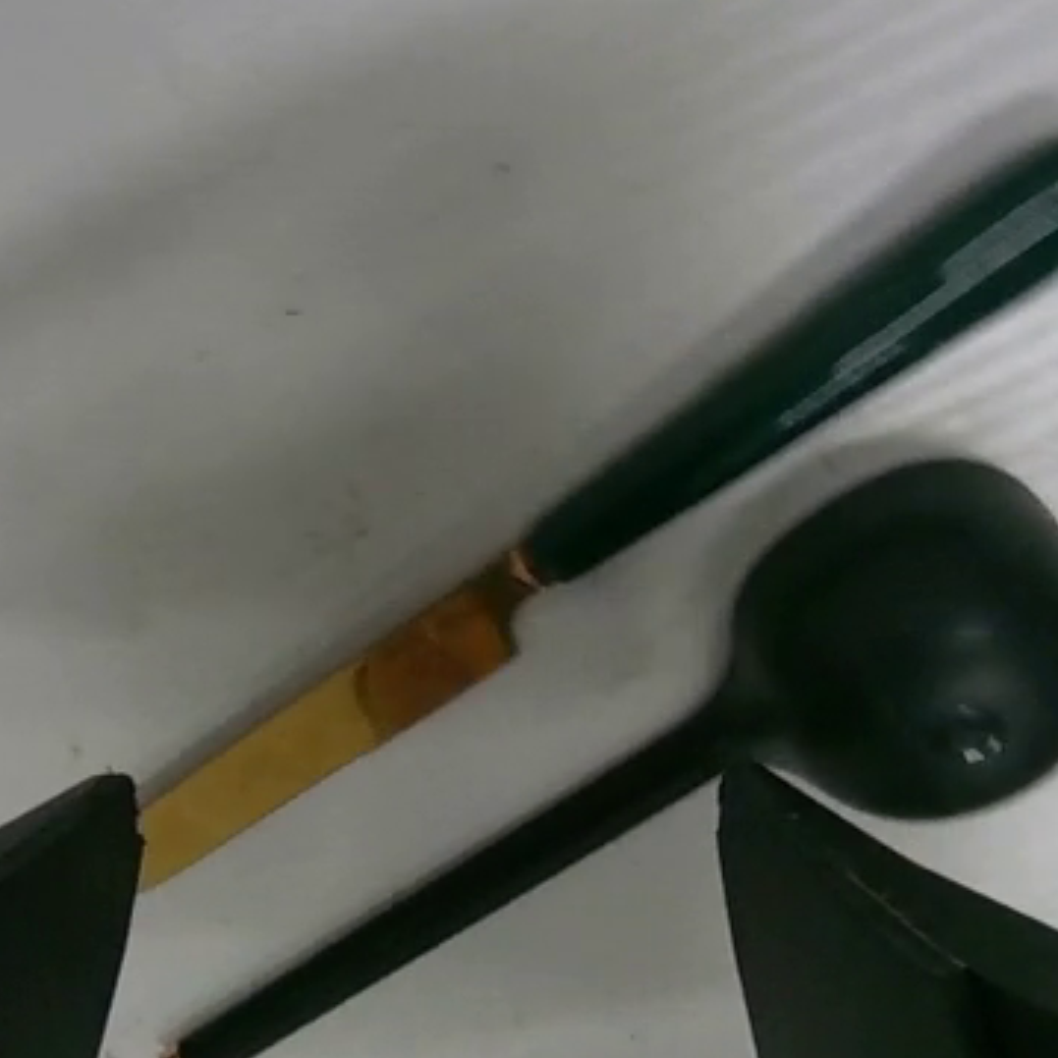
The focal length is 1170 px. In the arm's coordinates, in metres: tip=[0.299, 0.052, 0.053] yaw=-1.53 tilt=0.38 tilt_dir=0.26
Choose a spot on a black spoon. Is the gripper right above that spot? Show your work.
Black spoon: pixel (918, 664)
Spot straight below the gripper: (446, 697)
Error right in the picture ~ 0.060 m
Error up in the picture ~ 0.018 m
Picture right, in the arm's axes = (cos(yaw), sin(yaw)) = (cos(-1.53), sin(-1.53)) = (0.041, -0.999)
Picture up, in the arm's axes = (-sin(yaw), cos(yaw)) = (0.999, 0.041)
Move = error right * picture right + error up * picture up = 0.060 * (0.041, -0.999) + 0.018 * (0.999, 0.041) = (0.020, -0.059) m
New position = tip + move = (0.299, 0.052) + (0.020, -0.059) = (0.319, -0.007) m
Distance to move = sqrt(0.020**2 + (-0.059)**2) = 0.062 m
Lined up (within 0.02 m)? 0.062 >= 0.02, so no
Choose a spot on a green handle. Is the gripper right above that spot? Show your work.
Green handle: pixel (1003, 237)
Spot straight below the gripper: (446, 697)
Error right in the picture ~ 0.064 m
Error up in the picture ~ 0.065 m
Picture right, in the arm's axes = (cos(yaw), sin(yaw)) = (cos(-1.53), sin(-1.53)) = (0.041, -0.999)
Picture up, in the arm's axes = (-sin(yaw), cos(yaw)) = (0.999, 0.041)
Move = error right * picture right + error up * picture up = 0.064 * (0.041, -0.999) + 0.065 * (0.999, 0.041) = (0.068, -0.061) m
New position = tip + move = (0.299, 0.052) + (0.068, -0.061) = (0.367, -0.009) m
Distance to move = sqrt(0.068**2 + (-0.061)**2) = 0.091 m
Lined up (within 0.02 m)? 0.091 >= 0.02, so no
